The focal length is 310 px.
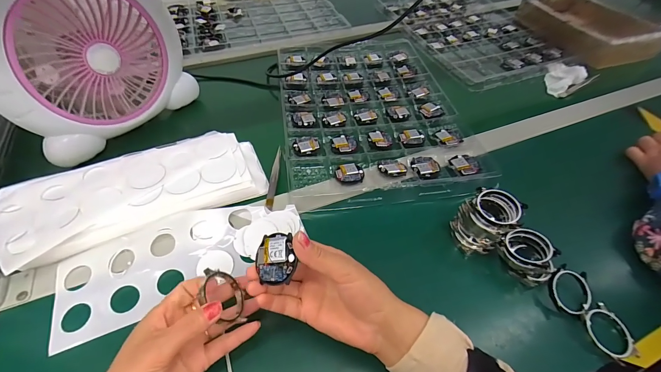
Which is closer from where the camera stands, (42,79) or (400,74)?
(42,79)

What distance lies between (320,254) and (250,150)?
0.29m

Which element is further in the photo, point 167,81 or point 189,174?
point 167,81

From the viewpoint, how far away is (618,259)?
0.40m

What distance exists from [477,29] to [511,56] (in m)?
0.13

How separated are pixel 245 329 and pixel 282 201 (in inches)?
7.25

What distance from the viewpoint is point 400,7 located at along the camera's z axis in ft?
2.78

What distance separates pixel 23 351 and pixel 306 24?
2.538 ft

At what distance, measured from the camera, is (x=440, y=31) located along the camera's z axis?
76.1 cm

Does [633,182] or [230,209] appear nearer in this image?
[230,209]

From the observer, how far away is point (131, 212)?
1.228 ft

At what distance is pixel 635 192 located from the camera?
44.5 cm

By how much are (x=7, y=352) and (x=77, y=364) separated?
0.201 ft

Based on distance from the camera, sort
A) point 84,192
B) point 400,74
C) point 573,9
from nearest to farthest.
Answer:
point 84,192
point 400,74
point 573,9

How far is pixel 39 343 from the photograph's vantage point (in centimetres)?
32.4

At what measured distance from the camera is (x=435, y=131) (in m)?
0.53

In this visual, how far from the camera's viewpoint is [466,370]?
244mm

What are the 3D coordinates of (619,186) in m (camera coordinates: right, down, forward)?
(0.436, 0.000, 0.472)

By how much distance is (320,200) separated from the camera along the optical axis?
0.42 metres

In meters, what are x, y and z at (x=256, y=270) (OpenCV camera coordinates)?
(-0.065, 0.074, 0.272)

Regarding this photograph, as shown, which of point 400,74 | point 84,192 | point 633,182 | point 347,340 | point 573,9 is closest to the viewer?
point 347,340

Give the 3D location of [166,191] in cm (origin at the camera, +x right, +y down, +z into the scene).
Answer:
(-20.5, 0.7, 39.2)

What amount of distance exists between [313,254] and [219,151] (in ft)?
0.82
